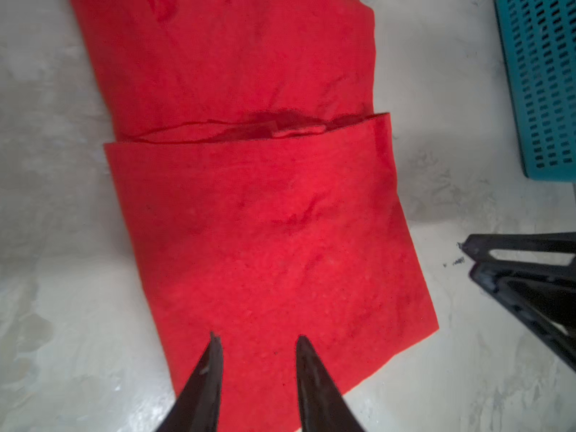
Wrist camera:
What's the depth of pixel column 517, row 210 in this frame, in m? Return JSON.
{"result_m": 0.40}
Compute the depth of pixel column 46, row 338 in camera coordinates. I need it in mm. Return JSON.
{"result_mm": 126}
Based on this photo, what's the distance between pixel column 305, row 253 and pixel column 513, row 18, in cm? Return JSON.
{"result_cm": 48}
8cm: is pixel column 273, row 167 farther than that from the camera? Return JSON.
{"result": true}
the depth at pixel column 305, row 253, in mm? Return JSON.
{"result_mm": 192}
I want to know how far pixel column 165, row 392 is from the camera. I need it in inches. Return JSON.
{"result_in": 6}
